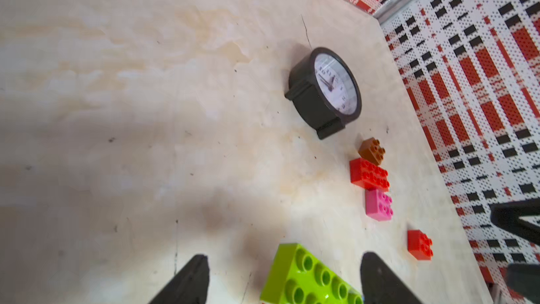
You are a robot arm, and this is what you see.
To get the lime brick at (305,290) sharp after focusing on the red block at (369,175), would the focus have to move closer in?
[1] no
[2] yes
[2] yes
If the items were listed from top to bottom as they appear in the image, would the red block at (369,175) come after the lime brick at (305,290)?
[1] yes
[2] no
[2] no
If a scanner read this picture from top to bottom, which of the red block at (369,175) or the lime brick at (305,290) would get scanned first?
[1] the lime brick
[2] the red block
[2] the red block
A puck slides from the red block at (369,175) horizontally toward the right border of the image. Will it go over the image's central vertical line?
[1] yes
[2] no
[2] no
